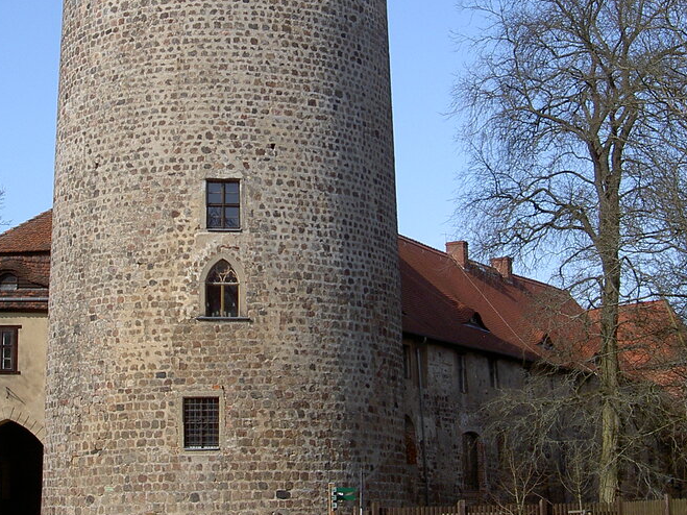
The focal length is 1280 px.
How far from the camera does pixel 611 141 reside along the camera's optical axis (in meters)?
24.6

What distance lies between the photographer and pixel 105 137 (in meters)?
23.4

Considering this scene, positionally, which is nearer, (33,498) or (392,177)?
(392,177)

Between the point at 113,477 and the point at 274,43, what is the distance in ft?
27.2

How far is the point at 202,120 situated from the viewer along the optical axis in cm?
2289

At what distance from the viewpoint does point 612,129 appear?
2465 centimetres

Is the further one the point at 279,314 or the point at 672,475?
the point at 672,475

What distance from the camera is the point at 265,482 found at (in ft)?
71.9

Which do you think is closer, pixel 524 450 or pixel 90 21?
pixel 90 21

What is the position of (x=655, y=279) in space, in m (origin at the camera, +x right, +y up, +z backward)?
(5.21, -0.37, -21.86)

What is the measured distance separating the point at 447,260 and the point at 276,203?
57.6 ft

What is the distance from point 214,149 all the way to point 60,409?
5.50 metres

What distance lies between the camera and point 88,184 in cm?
2350

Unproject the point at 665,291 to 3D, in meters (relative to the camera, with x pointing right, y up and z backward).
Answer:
(5.30, -0.55, -21.54)

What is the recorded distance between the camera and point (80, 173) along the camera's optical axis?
23716 mm

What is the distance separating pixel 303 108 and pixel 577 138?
5660mm

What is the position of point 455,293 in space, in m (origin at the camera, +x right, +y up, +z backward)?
(3.14, -1.01, -36.58)

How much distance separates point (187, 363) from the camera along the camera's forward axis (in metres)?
22.2

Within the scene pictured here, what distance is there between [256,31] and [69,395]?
7.44 metres

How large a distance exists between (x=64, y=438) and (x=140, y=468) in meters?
1.99

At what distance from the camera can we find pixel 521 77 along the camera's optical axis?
1007 inches
